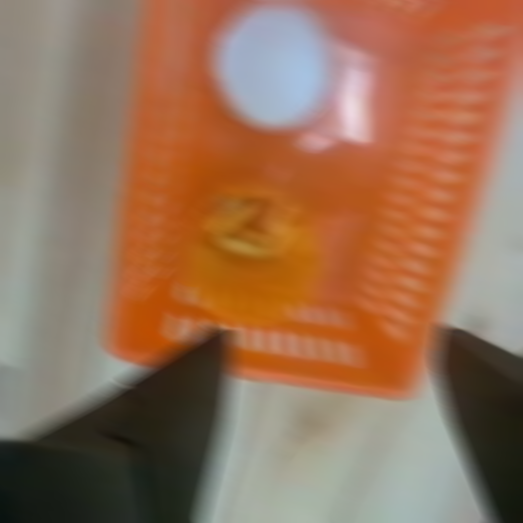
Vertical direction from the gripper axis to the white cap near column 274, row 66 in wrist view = Up
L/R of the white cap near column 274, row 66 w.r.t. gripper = Left
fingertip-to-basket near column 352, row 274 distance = 11.0 cm
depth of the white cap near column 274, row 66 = 18.3 cm
